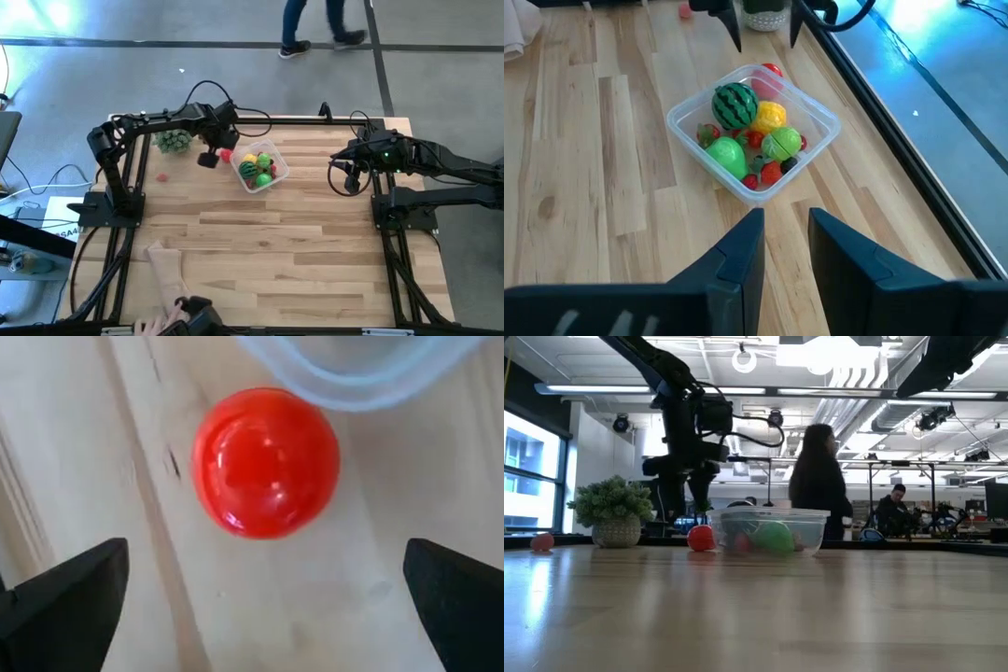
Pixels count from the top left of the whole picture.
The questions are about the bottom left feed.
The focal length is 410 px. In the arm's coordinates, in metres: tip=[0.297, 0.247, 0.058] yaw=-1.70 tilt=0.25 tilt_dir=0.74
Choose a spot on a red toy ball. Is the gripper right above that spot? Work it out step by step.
Red toy ball: pixel (265, 464)
Spot straight below the gripper: (287, 526)
Offset right in the picture: about -0.008 m
Offset up in the picture: about 0.022 m
Picture right, in the arm's axes = (cos(yaw), sin(yaw)) = (cos(-1.70), sin(-1.70)) = (-0.129, -0.992)
Picture up, in the arm's axes = (-sin(yaw), cos(yaw)) = (0.992, -0.129)
Move = offset right * picture right + offset up * picture up = -0.008 * (-0.129, -0.992) + 0.022 * (0.992, -0.129) = (0.023, 0.005) m
Target = tip + move = (0.297, 0.247) + (0.023, 0.005) = (0.320, 0.252) m
Distance to move = sqrt(0.023^2 + 0.005^2) = 0.024 m
Lined up (within 0.02 m)? 0.024 >= 0.02, so no
